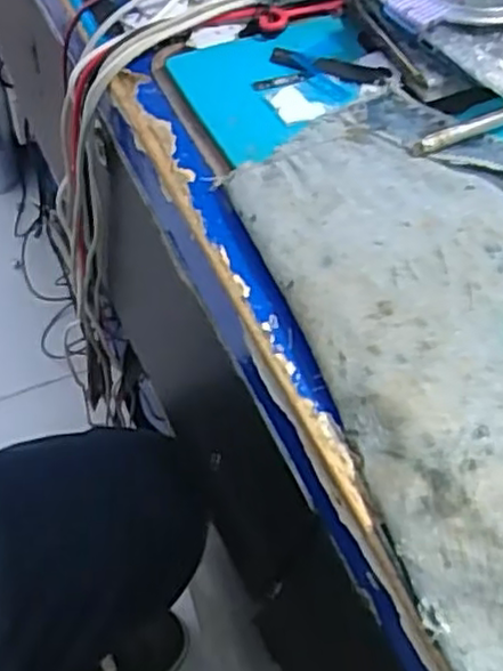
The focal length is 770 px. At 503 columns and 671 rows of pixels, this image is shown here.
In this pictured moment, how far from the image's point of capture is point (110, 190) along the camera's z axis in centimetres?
45.1

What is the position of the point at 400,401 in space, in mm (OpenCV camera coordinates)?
(54, 23, 289)

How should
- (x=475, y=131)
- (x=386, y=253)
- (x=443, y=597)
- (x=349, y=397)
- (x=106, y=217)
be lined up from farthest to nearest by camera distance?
(x=106, y=217) → (x=475, y=131) → (x=386, y=253) → (x=349, y=397) → (x=443, y=597)

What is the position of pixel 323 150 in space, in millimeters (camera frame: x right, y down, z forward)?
(33, -87, 353)

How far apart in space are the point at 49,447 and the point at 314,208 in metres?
0.31

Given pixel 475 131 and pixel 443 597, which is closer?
pixel 443 597

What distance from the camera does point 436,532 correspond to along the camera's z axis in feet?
0.88

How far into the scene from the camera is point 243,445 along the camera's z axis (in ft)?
1.85

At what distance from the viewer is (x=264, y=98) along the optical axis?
366 mm

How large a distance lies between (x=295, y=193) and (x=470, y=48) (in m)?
0.11

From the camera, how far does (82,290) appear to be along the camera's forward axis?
550 millimetres

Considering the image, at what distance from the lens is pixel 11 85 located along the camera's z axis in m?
1.12

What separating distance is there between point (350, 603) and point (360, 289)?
21.6 cm

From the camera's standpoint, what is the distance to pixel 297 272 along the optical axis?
12.34 inches

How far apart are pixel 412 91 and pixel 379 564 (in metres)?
0.22

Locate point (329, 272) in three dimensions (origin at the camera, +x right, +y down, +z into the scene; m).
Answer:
(0.031, -0.026, 0.316)

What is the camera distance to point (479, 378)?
0.30 meters

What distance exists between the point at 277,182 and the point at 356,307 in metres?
0.07

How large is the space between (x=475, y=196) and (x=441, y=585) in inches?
6.76

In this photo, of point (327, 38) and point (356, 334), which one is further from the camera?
point (327, 38)

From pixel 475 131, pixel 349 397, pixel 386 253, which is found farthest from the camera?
pixel 475 131

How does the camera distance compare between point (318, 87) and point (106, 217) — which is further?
point (106, 217)

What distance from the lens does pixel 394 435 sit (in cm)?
28.5
